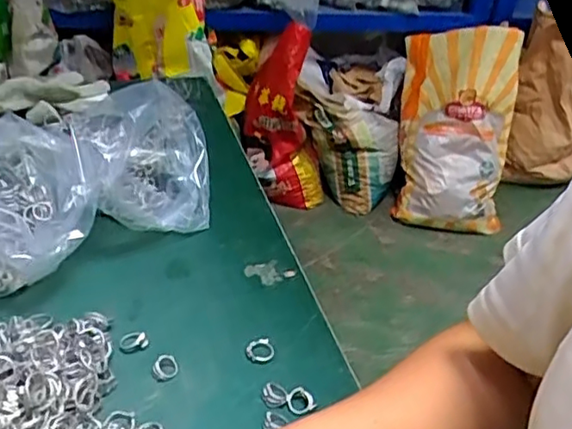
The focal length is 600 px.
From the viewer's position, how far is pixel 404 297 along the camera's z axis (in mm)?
1710

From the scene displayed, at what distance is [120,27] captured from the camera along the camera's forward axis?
1.686 metres

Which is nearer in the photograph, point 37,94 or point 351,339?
point 37,94

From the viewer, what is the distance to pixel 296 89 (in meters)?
1.852

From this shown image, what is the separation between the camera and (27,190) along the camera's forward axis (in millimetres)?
544

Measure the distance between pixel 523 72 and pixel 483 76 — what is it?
314 mm

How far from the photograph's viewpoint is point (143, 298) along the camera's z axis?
510mm

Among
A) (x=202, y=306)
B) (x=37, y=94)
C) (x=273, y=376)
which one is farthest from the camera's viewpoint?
(x=37, y=94)

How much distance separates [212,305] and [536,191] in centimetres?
192.9

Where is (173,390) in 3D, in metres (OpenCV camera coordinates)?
(-0.082, 0.128, 0.437)

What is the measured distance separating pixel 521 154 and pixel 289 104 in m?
0.920

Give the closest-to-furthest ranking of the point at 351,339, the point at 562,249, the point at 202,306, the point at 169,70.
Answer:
the point at 562,249 < the point at 202,306 < the point at 351,339 < the point at 169,70

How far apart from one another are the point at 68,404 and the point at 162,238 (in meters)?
0.217

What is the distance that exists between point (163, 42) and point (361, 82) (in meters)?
0.726

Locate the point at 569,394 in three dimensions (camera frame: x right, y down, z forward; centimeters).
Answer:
(11.6, 7.4, 24.6)

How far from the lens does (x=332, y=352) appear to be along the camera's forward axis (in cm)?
47.6

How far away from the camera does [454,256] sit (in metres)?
1.888

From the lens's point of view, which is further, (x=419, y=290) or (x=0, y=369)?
(x=419, y=290)

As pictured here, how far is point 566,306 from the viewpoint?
0.297 m

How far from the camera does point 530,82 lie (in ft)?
6.698

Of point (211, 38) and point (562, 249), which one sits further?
point (211, 38)

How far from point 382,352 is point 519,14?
1282mm

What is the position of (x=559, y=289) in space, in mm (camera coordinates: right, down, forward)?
(136, 37, 299)
